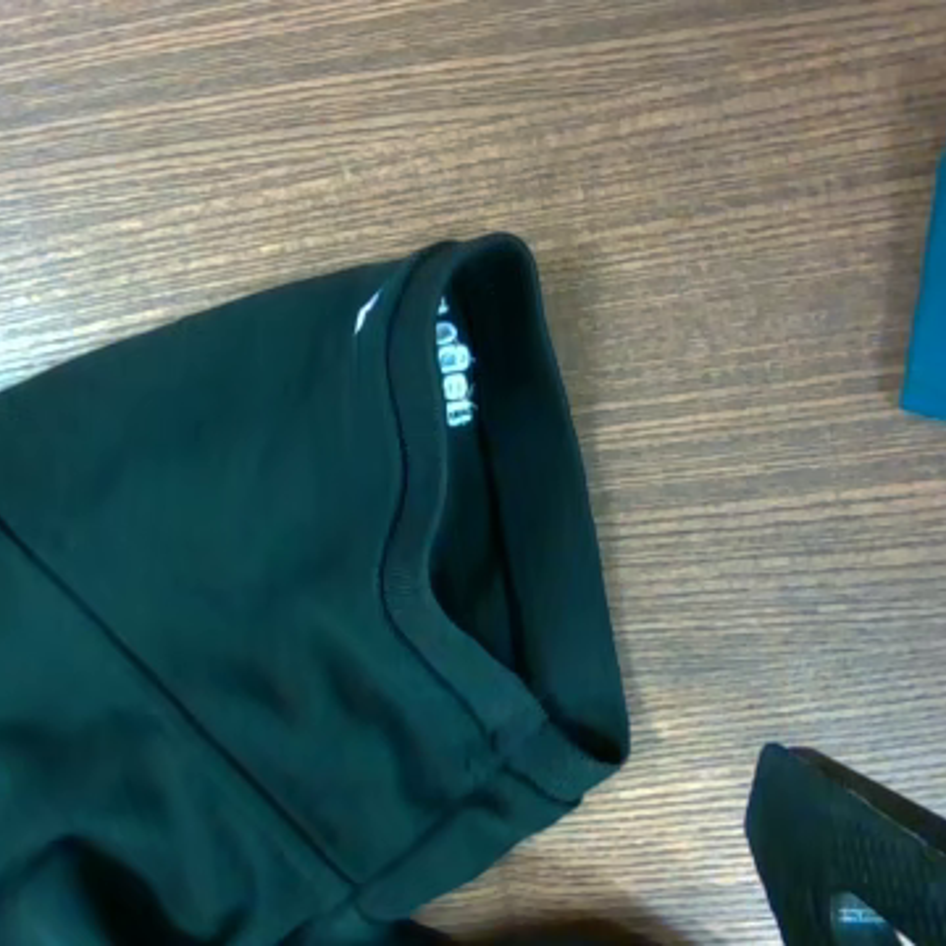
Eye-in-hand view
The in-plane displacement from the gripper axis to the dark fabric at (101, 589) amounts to 7.0 centimetres to the left and 5.3 centimetres down.
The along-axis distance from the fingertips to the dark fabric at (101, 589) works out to 12.3 centimetres.
